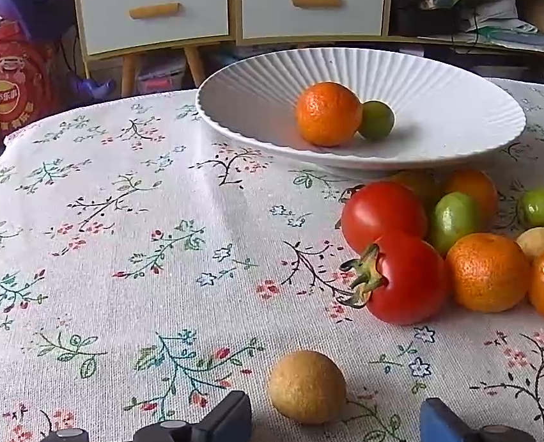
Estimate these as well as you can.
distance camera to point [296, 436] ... 5.7 in
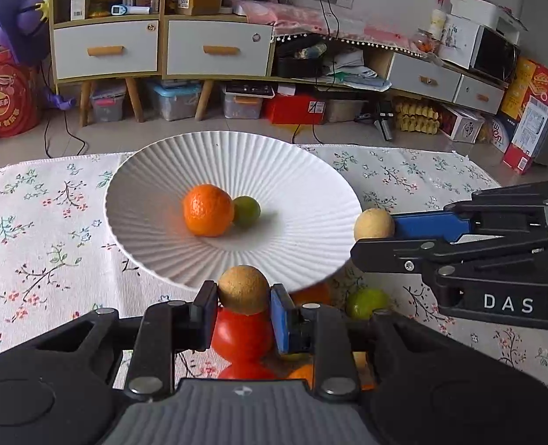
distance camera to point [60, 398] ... 1.8 in
